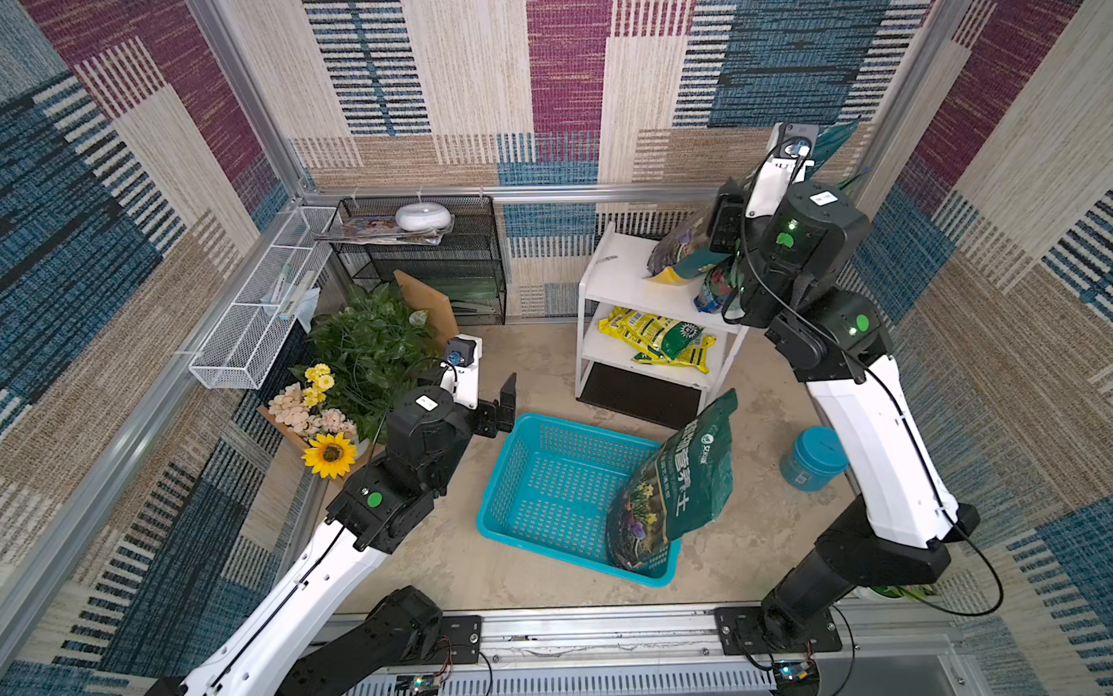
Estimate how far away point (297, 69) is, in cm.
77.2
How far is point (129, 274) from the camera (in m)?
0.580
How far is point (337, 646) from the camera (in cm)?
54.8
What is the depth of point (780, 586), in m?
0.649
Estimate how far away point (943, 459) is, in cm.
77.0
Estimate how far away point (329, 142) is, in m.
0.871
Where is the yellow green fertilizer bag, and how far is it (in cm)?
(644, 331), 88.6 cm
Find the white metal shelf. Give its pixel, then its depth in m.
(644, 346), 0.891 m
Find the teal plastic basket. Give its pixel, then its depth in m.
(549, 485), 0.928 m
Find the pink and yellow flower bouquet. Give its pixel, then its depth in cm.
(300, 407), 75.3 cm
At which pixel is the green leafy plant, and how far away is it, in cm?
(371, 346), 83.8 cm
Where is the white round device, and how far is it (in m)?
(421, 216), 0.878 m
